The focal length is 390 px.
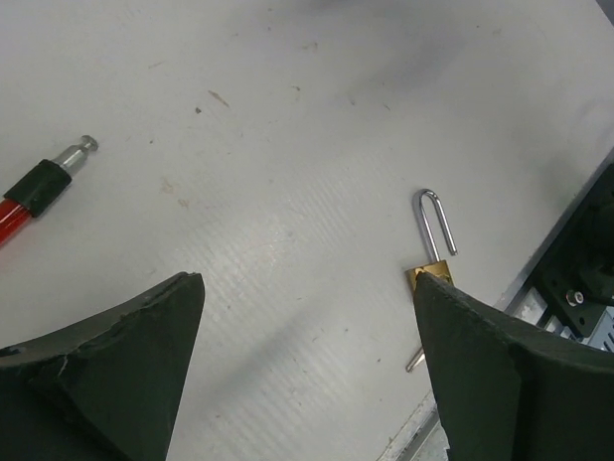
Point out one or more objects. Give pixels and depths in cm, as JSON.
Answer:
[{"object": "key", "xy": [415, 362], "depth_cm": 25.3}]

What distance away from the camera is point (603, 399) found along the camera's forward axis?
0.053m

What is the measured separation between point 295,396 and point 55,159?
0.582 feet

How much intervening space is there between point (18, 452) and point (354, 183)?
23.2 centimetres

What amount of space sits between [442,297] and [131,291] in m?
0.156

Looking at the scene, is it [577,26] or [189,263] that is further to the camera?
[577,26]

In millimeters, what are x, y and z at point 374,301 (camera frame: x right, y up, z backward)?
(43, -46, -252)

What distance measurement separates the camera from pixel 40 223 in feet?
0.627

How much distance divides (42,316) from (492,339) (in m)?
0.193

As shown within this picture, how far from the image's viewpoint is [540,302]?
0.315 m

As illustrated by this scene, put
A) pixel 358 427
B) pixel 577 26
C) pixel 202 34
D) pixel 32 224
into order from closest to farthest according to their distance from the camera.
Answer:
1. pixel 32 224
2. pixel 358 427
3. pixel 202 34
4. pixel 577 26

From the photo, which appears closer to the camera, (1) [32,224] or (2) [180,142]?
(1) [32,224]

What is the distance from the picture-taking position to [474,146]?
32.3 centimetres

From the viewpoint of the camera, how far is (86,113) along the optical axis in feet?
0.697

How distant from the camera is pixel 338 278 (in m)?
0.246

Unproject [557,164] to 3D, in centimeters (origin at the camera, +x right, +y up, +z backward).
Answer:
(23.5, 6.2, -36.2)

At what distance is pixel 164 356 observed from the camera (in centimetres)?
11.2

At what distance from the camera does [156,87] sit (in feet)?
0.759
